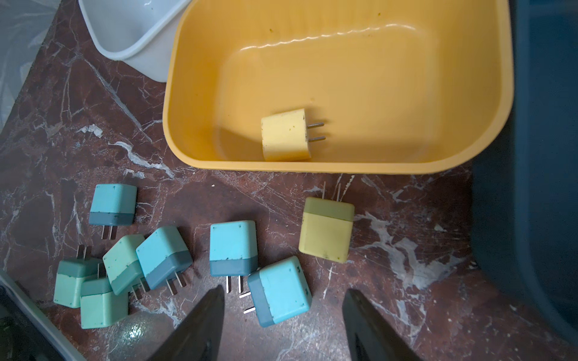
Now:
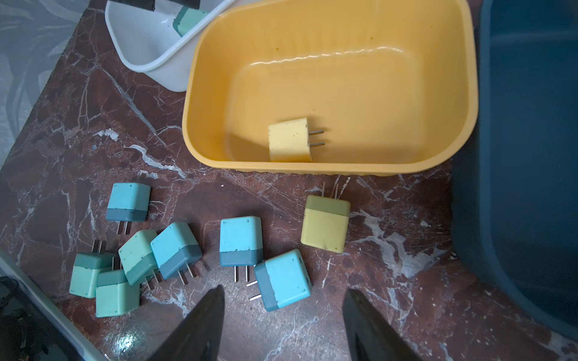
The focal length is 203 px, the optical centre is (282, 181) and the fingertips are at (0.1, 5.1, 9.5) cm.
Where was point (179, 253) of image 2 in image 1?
[166, 261]
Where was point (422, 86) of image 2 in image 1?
[438, 69]
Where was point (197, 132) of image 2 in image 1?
[180, 128]
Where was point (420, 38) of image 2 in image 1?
[436, 11]
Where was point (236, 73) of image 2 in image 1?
[225, 59]
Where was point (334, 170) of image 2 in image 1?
[335, 170]
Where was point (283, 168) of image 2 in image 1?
[276, 168]
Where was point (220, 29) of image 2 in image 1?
[204, 9]
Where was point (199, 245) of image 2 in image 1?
[189, 251]
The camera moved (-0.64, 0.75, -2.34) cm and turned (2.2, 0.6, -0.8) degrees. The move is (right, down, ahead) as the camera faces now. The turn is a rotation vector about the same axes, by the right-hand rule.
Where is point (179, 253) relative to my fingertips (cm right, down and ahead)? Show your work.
Same point in image 1: (166, 261)
Lens distortion: small
Without the rotation = (166, 261) rotated by (-2.2, -0.6, 0.8) degrees = (160, 269)
Shift in x = 160 - 179 = -19 px
Pixels from centre = 160 - 282 = -122 px
Depth = (focal length * move right - pixels from centre * move ahead) / shift = (203 * (-0.64) - (-122) * (-2.34)) / (-19) = (-129.92 - 285.48) / (-19) = -415.4 / (-19) = 21.9 cm
Right of the camera: about -11.1 cm
Down from the camera: about 7.2 cm
From the fingertips = (right, down, depth) - fingertips = (-11.1, 7.2, 21.9) - (0.1, 5.1, 9.5) = (-11.2, 2.1, 12.4) cm
Would the fingertips close on that exact spot? no
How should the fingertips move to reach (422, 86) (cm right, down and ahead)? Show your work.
Same point in image 1: (438, 69)
Lens distortion: small
Without the rotation = (438, 69) rotated by (-2.2, -0.6, 0.8) degrees = (433, 82)
Shift in x = 433 - 422 = 11 px
Pixels from centre = 433 - 282 = 151 px
Depth = (focal length * move right - pixels from centre * move ahead) / shift = (203 * (-0.64) - 151 * (-2.34)) / 11 = (-129.92 - (-353.34)) / 11 = 223.42 / 11 = 20.3 cm
Right of the camera: about 14.1 cm
Down from the camera: about -9.0 cm
From the fingertips = (right, down, depth) - fingertips = (14.1, -9.0, 20.3) - (0.1, 5.1, 9.5) = (14.0, -14.1, 10.8) cm
Would the fingertips close on that exact spot? no
